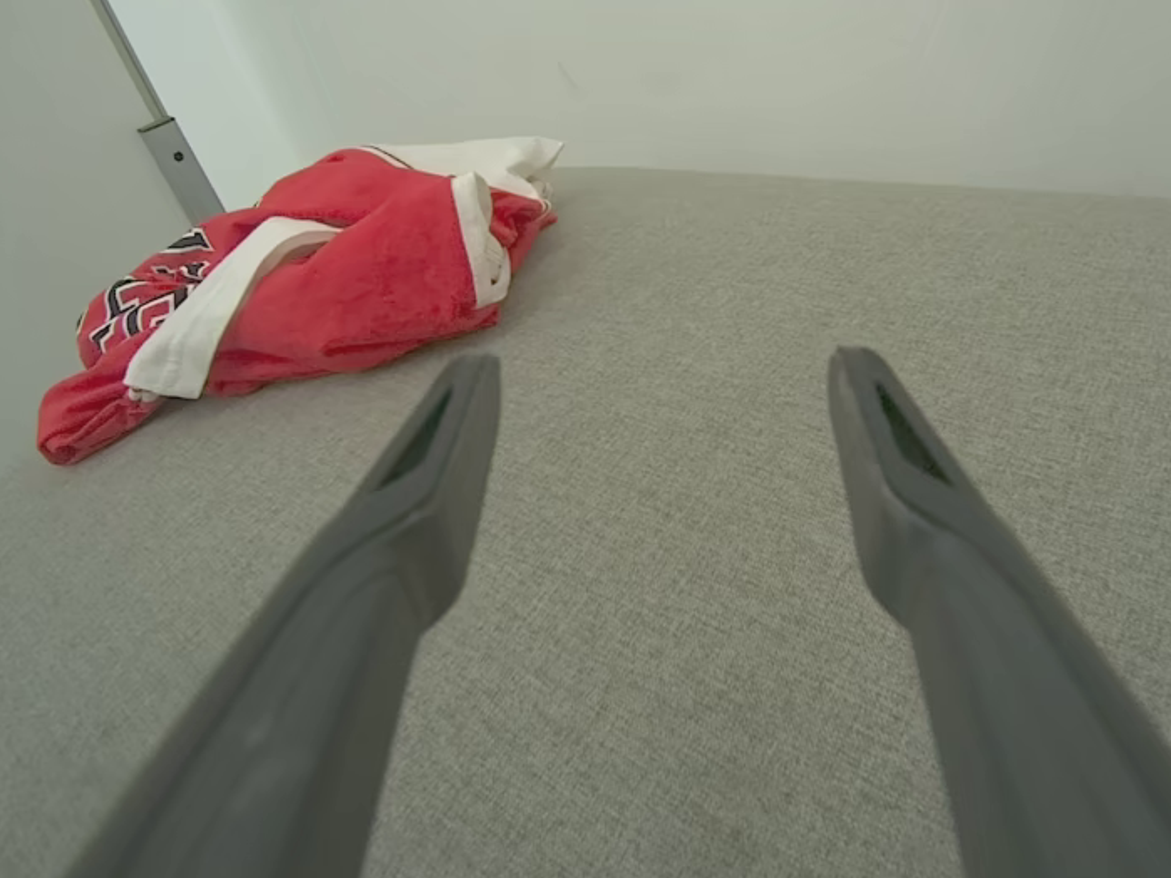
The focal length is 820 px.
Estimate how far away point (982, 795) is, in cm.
6.5
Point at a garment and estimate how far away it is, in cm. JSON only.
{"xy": [315, 284], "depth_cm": 33.8}
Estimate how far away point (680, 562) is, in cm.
22.6
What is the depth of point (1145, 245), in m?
0.303
